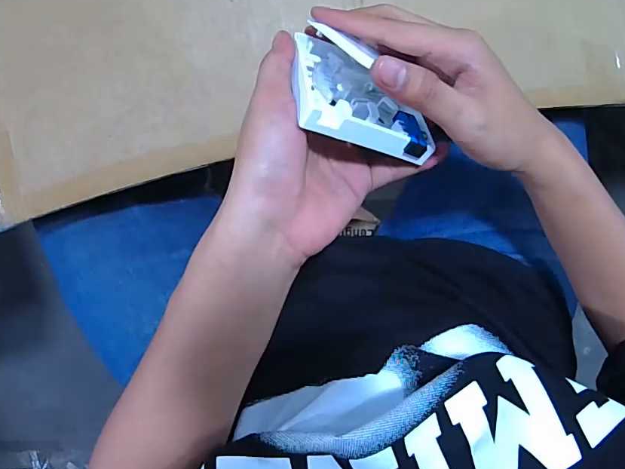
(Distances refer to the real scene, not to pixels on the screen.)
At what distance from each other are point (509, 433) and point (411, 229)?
237 mm

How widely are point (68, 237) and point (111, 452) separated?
0.222 meters

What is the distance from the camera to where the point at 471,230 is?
0.399 m

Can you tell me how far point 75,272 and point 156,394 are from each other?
0.652 ft

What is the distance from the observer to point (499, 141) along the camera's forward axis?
250 mm

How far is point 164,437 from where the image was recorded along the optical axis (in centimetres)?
27.2

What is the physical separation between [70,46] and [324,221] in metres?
0.262

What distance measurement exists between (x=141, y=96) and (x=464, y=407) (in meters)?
0.323

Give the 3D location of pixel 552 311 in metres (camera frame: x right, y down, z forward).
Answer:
(0.221, 0.065, 0.383)

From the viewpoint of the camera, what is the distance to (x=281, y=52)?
0.275 meters

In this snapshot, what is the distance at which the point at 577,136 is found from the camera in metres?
0.441

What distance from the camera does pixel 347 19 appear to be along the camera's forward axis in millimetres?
263

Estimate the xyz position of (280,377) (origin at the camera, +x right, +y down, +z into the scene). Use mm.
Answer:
(-25, 109, 343)

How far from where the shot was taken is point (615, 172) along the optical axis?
1.185 metres

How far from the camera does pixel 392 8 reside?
27.8 cm

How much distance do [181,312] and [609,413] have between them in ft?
0.866

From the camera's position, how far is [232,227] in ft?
0.820

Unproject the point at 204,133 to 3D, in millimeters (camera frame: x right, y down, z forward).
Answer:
(-83, -80, 349)
